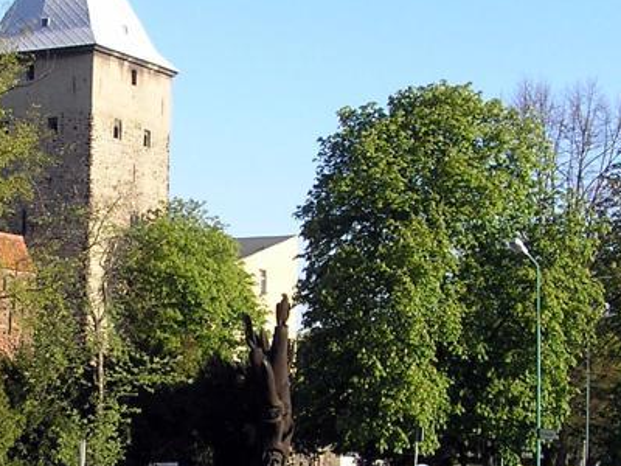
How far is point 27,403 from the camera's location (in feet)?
166

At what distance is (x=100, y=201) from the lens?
257ft

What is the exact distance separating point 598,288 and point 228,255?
1110 inches

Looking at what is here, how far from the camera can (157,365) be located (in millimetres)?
56388

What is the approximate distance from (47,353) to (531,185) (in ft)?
52.5

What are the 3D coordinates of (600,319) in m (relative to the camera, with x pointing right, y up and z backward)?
(9.22, -2.74, -53.13)

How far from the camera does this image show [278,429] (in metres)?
29.8

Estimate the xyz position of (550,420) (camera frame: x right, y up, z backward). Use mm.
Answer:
(7119, -5576, -49575)

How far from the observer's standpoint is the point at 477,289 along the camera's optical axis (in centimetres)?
4964

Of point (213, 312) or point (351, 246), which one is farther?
point (213, 312)

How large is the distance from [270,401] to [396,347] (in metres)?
18.0

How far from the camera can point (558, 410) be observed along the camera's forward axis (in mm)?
50068

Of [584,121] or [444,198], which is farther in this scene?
[584,121]

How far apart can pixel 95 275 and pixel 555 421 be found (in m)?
24.6

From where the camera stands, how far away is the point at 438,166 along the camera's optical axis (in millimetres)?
50231

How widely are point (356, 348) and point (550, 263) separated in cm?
656

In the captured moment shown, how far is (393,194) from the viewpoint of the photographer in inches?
1931

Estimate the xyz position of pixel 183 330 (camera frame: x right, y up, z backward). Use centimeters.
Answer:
(-561, -431, -7172)

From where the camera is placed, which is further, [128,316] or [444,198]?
[128,316]

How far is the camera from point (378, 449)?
5033 cm

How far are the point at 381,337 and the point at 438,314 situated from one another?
186cm
